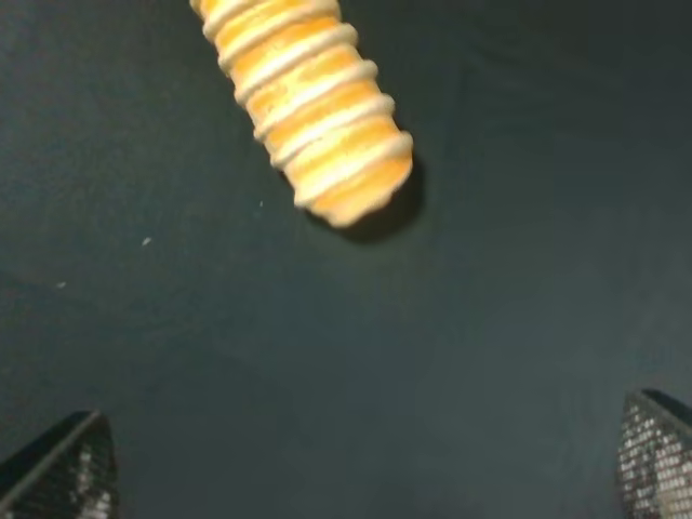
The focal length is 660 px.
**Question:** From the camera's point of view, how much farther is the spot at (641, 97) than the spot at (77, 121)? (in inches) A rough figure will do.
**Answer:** The spot at (641, 97) sits 2 in further back.

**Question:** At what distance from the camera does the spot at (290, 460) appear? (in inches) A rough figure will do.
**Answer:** 13 in or so.

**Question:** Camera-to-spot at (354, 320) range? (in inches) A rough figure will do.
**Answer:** 13 in or so.

